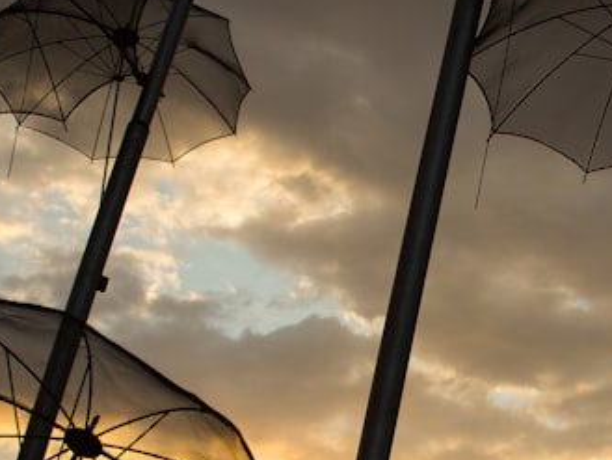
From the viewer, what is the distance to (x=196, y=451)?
31.6ft

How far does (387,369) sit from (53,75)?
43.1ft

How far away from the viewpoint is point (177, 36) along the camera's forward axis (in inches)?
587

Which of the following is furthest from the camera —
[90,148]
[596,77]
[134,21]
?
[90,148]

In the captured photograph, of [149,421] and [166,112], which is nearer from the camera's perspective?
[149,421]

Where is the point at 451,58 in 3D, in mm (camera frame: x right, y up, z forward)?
(1230, 1445, 9730)

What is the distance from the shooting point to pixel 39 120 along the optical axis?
21227 millimetres

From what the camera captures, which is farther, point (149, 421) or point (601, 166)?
point (601, 166)

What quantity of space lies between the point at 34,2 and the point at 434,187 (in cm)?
1035

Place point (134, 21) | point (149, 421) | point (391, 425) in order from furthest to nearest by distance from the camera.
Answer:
point (134, 21) > point (149, 421) > point (391, 425)

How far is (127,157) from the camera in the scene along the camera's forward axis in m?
14.0

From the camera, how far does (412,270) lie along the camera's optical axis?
888 centimetres

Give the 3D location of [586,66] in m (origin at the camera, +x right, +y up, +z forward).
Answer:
(3.35, 1.97, 13.55)

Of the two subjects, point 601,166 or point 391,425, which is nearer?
point 391,425

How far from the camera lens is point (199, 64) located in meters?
20.2

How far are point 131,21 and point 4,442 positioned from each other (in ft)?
28.9

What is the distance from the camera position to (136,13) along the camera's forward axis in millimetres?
18397

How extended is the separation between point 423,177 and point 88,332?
117 inches

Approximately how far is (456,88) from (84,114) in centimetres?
1299

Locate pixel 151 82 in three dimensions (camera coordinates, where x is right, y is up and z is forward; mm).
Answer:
(-1770, 1742, 14417)

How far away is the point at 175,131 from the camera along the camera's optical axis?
2115 cm

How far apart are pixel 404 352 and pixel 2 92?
544 inches

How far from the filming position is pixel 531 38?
12666mm
